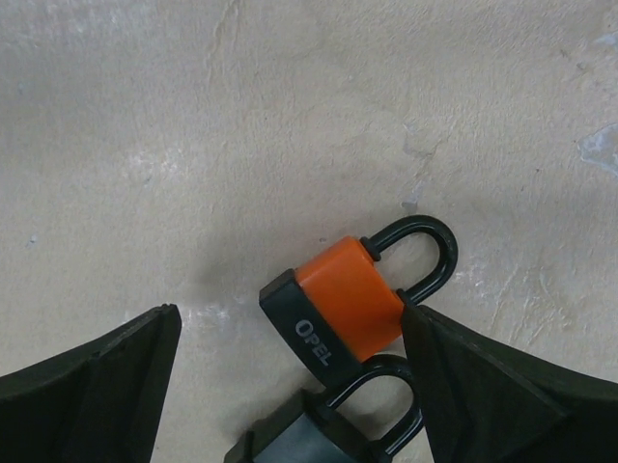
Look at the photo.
Q1. Okay, how far behind the surface at 107,91 does the surface at 590,353 sit?
A1. About 2.7 centimeters

Q2. Between the surface at 220,436 and the surface at 590,353, how far is it?
A2. About 16.5 centimeters

Q3. Let me know the depth of the surface at 446,155.
A3. About 15.9 centimeters

Q4. How far does the camera sit from the surface at 68,310?
A4. About 17.1 centimeters

Q5. Judging from the image, how far is the surface at 188,234 from the surface at 107,91?
A5. About 6.1 centimeters

Q6. Is the surface at 613,143 nearer the camera than the surface at 220,436, or is it the reverse?
A6. The surface at 613,143

Q7. What's the distance between the surface at 446,155 and the surface at 613,143?
A7. About 6.2 centimeters

